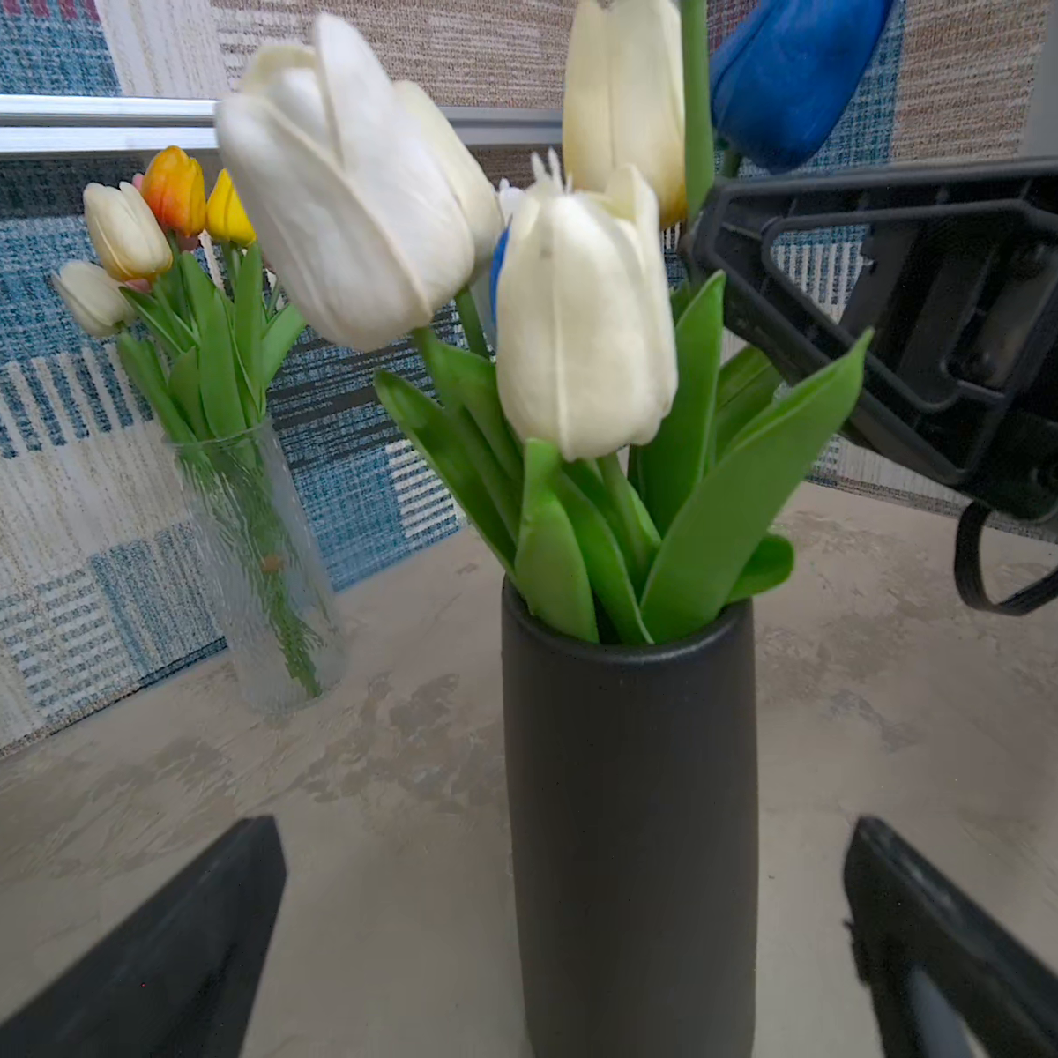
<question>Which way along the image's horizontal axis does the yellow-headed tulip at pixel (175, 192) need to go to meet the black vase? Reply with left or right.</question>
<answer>right</answer>
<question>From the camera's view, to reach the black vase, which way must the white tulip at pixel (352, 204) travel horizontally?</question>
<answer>right</answer>
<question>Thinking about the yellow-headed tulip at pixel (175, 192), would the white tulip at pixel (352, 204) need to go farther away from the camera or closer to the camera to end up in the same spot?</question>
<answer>farther</answer>
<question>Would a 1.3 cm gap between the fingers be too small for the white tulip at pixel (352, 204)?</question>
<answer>Yes</answer>
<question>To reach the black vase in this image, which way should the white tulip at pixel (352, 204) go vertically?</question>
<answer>down</answer>
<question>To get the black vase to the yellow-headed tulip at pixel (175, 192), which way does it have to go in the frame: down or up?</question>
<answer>up</answer>
